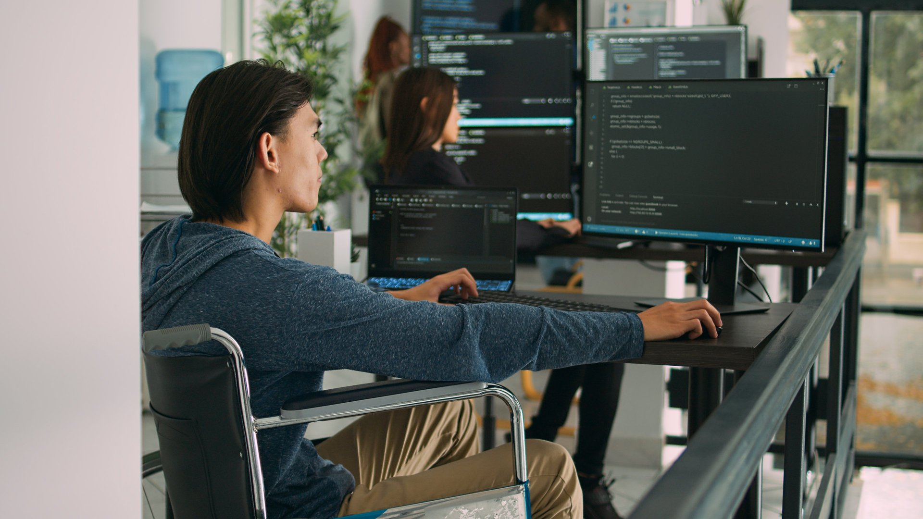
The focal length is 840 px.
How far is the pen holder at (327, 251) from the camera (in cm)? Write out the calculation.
Edges: (297, 252), (350, 252)
True size ≈ 11.7 cm
Size in the image = 350 - 297 = 53 px
Depth = focal length * true size / size in the image = 840 * 11.7 / 53 = 185.4 cm
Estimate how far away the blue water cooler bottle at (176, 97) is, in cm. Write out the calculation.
Edges: (175, 49), (175, 150)
True size ≈ 39.4 cm
Size in the image = 150 - 49 = 101 px
Depth = focal length * true size / size in the image = 840 * 39.4 / 101 = 327.7 cm
